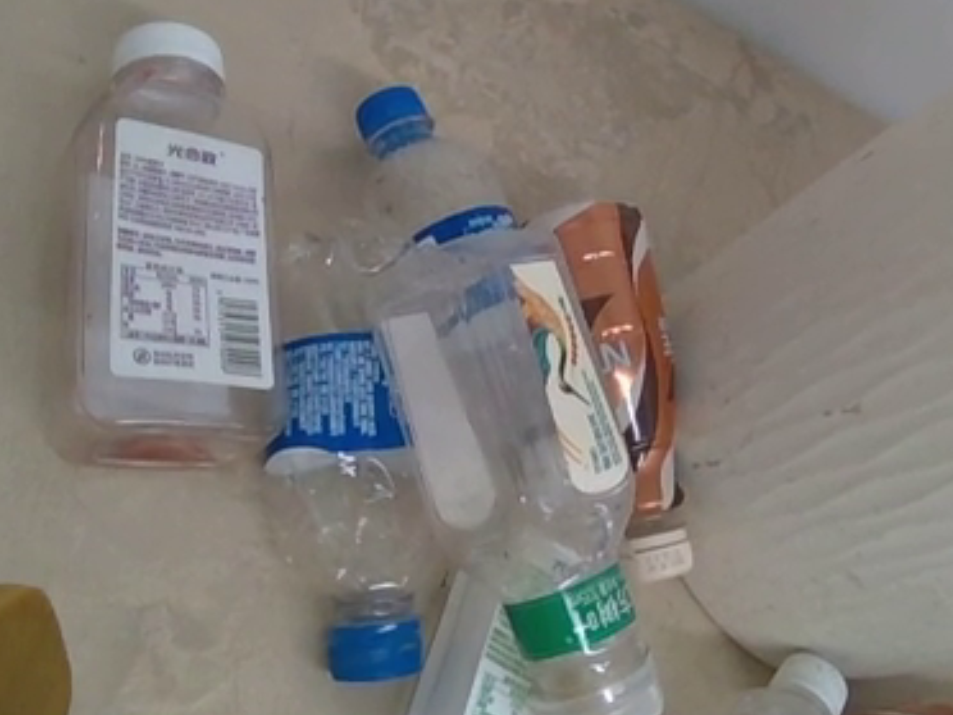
If someone wants the gripper to back off from the white-capped bottle located at x=170, y=352, which way, right or left, should they move it in the camera's view?
right

Which side of the photo is the white-capped bottle located at x=170, y=352 not on, left or right?
right

